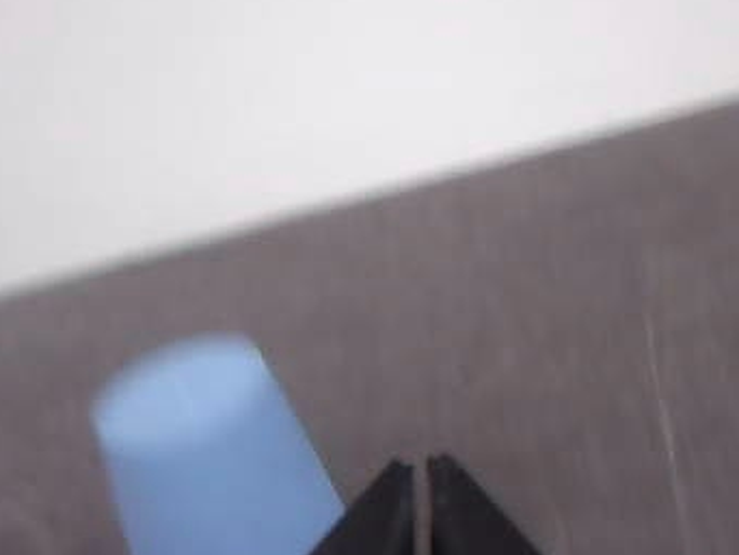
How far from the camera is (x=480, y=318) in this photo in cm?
53.2

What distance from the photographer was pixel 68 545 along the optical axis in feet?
1.48

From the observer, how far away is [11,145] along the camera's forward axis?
734mm

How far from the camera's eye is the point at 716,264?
512mm

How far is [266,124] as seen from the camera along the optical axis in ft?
2.38

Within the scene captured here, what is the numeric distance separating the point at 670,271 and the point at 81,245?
461 mm

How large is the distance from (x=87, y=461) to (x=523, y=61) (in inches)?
16.05

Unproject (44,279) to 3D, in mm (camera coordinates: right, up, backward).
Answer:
(-253, -1, -778)

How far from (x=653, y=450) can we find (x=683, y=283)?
13.7 cm

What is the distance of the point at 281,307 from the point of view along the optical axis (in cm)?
61.6

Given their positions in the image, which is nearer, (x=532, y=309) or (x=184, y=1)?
(x=532, y=309)

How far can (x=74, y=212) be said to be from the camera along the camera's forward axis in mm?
758

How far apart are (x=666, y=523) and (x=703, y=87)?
1.469 feet

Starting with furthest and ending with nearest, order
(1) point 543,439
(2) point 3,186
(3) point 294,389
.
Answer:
1. (2) point 3,186
2. (3) point 294,389
3. (1) point 543,439

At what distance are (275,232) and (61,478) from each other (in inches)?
11.09

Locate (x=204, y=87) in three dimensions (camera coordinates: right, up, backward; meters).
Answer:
(-0.120, 0.138, -0.715)

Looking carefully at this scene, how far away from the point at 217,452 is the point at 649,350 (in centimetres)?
23.8

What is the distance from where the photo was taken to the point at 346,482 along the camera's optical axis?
0.43 metres

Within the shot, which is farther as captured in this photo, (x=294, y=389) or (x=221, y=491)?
(x=294, y=389)

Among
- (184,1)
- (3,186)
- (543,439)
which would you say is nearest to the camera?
(543,439)

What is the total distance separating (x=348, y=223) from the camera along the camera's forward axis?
0.71m

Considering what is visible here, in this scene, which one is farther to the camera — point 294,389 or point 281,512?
point 294,389

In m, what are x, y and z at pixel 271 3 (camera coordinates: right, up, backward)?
(-0.069, 0.193, -0.687)
